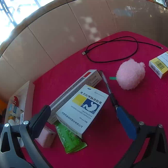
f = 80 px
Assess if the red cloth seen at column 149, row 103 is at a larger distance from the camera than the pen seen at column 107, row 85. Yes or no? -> no
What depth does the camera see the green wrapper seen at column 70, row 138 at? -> 140 millimeters
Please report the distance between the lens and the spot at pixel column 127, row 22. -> 338 millimeters
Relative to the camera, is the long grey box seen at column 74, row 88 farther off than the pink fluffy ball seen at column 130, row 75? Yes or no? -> yes
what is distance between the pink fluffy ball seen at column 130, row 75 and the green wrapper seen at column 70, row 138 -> 181 millimeters
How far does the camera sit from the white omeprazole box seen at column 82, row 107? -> 117 millimeters
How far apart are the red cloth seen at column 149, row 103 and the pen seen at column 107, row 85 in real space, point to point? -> 113 millimeters
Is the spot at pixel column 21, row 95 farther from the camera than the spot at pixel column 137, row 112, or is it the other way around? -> the spot at pixel column 21, row 95
